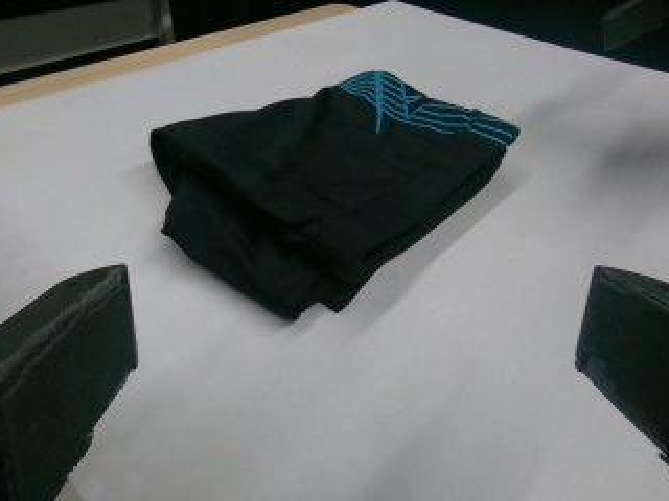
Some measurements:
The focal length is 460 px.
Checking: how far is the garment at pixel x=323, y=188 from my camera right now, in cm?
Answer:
24.6
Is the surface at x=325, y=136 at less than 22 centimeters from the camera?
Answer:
no
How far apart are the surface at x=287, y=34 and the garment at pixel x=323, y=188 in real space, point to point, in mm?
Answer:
342
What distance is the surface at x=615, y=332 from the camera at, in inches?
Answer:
2.9
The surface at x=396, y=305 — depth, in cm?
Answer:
22.7
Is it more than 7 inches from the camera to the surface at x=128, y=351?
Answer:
no
